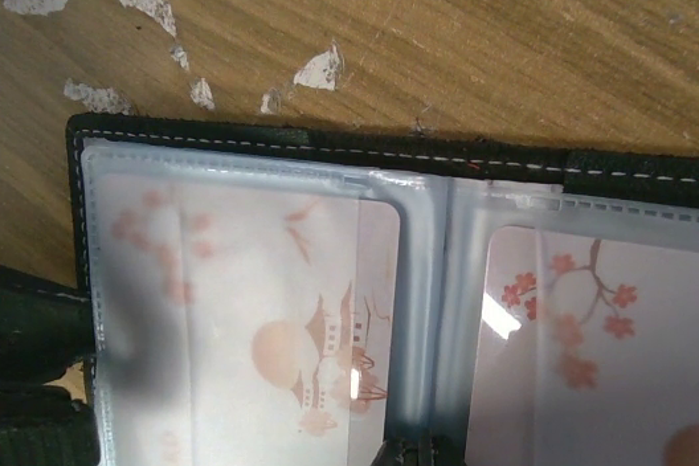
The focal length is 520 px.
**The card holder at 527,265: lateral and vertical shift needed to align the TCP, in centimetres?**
right 1.6 centimetres, up 4.1 centimetres

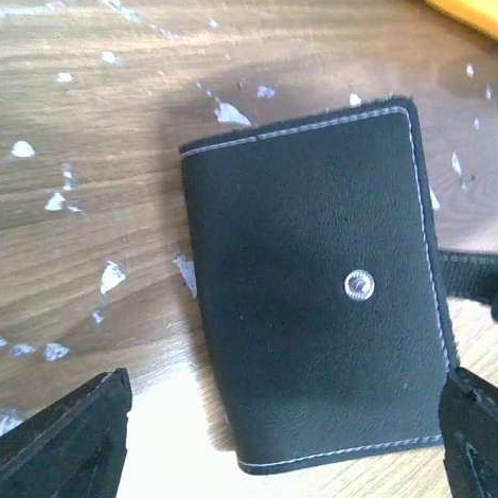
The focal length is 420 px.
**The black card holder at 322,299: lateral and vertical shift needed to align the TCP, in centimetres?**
right 1.2 centimetres, up 0.5 centimetres

